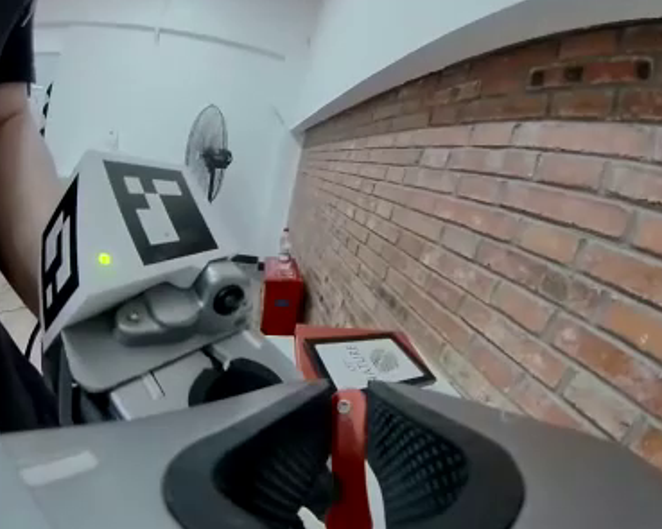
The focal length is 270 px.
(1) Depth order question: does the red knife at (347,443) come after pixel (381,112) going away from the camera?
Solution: No
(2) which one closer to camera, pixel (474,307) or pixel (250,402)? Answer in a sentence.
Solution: Pretty sure it's pixel (250,402).
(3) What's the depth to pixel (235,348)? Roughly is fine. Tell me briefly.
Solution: Around 14 cm.
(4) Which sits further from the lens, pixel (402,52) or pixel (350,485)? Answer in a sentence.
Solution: Pixel (402,52) is more distant.
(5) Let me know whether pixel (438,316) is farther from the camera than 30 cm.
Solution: Yes
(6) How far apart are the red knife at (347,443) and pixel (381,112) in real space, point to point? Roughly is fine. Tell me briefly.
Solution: Looks like 110 cm.
